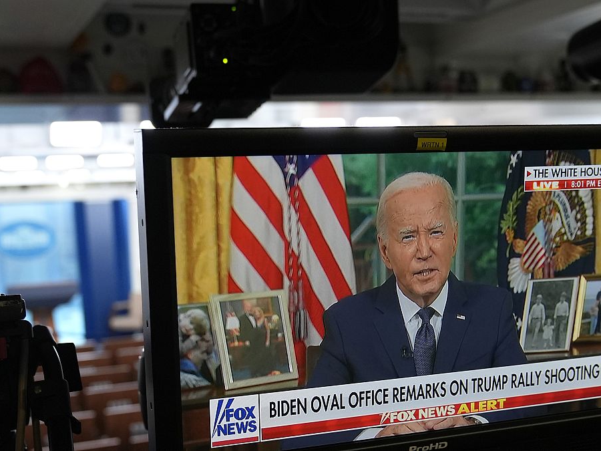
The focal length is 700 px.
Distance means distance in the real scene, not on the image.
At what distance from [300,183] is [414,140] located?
7.1 inches

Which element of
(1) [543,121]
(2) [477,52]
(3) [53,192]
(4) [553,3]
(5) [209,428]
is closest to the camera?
(5) [209,428]

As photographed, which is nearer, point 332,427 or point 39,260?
point 332,427

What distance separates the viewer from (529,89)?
14.0ft

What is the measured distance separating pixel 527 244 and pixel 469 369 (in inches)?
8.5

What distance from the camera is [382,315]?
106 cm

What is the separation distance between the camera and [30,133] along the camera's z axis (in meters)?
4.72

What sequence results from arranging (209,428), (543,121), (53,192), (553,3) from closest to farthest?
(209,428) < (553,3) < (543,121) < (53,192)

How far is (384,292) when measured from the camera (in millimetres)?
1055

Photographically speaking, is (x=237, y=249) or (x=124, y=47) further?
(x=124, y=47)

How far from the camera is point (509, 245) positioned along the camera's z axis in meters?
1.09

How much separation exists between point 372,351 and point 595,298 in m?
0.39

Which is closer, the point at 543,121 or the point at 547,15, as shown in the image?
the point at 547,15

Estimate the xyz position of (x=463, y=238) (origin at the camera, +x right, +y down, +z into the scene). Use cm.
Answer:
(25, 2, 108)

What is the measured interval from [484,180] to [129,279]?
10262 millimetres

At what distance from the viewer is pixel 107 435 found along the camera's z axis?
4261 mm

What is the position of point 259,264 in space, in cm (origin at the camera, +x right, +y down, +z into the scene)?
(-6, 6, 101)

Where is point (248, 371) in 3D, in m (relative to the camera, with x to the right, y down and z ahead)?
(-0.07, 0.21, 1.01)

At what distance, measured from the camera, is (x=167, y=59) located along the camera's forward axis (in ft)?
12.2

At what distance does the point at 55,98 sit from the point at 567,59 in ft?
7.74

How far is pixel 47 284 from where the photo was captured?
1078cm

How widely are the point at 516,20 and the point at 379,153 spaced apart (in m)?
2.83

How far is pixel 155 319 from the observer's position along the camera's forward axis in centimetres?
97
